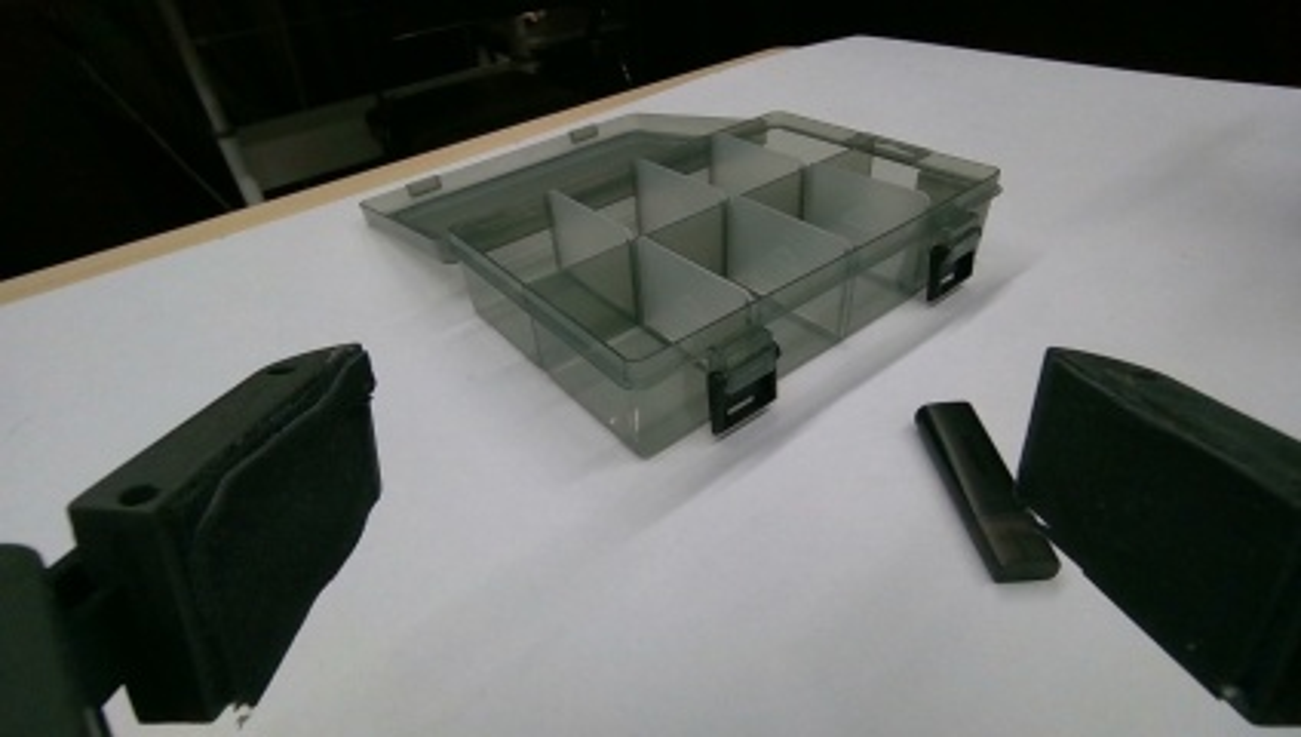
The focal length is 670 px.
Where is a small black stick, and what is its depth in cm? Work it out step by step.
Pixel: (986, 489)
Edges: (935, 402), (1031, 578)
Apparent size = sqrt((1031 - 935)**2 + (578 - 402)**2) = 200 px
Real size ~ 6.0 cm
Depth = focal length * real size / apparent size = 670 * 6.0 / 200 = 20.1 cm
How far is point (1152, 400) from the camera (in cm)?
6.5
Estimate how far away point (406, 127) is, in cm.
128.0
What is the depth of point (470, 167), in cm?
41.5
